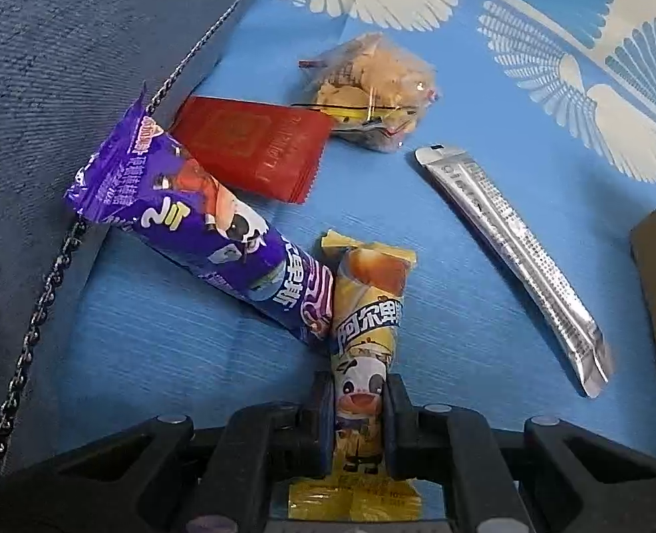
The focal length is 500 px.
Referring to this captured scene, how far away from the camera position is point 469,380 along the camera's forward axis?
7.94 inches

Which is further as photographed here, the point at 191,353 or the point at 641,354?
the point at 641,354

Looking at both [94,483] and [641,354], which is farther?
[641,354]

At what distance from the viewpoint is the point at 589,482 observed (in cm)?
6.5

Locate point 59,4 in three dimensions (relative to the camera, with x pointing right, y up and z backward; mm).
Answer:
(-52, 50, -75)

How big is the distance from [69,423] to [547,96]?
0.44 m

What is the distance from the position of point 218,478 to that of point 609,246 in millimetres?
325

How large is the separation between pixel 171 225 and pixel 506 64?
1.295 ft

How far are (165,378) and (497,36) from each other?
429 mm

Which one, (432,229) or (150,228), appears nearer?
(150,228)

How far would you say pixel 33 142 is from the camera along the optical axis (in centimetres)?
8.6

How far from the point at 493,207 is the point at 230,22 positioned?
0.18 metres

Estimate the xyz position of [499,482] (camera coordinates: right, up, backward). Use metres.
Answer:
(0.027, -0.034, -0.069)

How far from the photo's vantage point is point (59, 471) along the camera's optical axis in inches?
2.80

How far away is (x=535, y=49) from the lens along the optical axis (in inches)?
16.95

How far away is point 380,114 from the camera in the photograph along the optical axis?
0.753ft

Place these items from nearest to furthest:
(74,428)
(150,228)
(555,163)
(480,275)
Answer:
(150,228), (74,428), (480,275), (555,163)

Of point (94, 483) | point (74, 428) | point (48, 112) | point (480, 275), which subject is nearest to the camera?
point (94, 483)

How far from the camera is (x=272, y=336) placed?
0.593ft

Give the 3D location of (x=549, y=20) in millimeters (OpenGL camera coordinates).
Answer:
(223, 253, -424)

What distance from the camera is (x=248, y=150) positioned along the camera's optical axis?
0.21m

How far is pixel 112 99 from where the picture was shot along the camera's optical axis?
0.405ft

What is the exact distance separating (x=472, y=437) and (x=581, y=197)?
0.994ft
